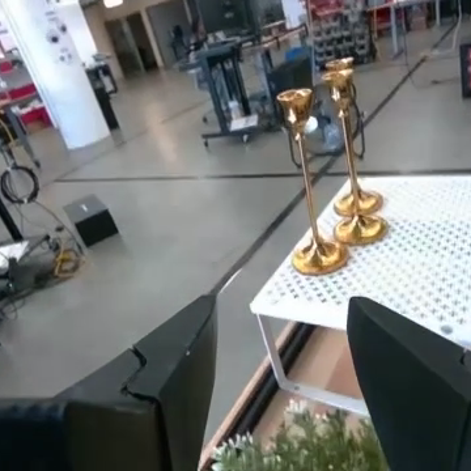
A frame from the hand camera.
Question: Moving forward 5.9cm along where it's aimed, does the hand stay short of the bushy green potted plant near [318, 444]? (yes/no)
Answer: Yes

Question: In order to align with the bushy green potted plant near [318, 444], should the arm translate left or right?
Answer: Right

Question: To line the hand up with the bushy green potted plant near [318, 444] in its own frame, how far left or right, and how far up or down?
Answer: Right: 3.7cm, down: 16.2cm

